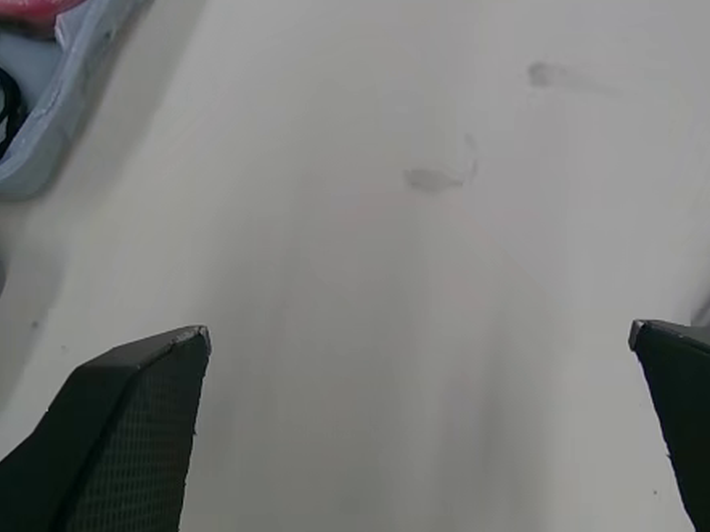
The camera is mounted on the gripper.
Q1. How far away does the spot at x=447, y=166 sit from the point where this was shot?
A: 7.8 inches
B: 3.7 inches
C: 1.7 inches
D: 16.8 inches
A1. A: 7.8 inches

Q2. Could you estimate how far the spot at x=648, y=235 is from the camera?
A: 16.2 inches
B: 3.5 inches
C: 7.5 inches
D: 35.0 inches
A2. C: 7.5 inches

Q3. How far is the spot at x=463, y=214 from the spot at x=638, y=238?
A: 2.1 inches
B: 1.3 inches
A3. A: 2.1 inches

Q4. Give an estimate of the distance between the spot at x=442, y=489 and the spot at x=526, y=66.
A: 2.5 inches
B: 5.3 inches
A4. B: 5.3 inches

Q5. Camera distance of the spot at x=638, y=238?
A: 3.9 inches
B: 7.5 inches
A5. B: 7.5 inches

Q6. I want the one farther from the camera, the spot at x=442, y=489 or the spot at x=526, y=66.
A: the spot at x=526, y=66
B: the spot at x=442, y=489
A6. A: the spot at x=526, y=66

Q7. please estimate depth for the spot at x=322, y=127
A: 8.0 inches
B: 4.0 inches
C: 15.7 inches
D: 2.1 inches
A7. A: 8.0 inches

